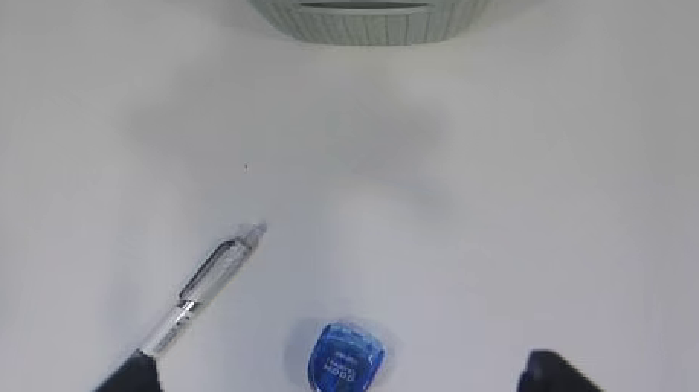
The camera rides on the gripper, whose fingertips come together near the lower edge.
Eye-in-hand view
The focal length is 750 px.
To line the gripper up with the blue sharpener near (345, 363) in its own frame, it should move 1.0 centimetres to the right and 16.3 centimetres down.
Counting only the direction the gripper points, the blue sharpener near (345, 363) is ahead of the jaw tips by 23.2 centimetres.
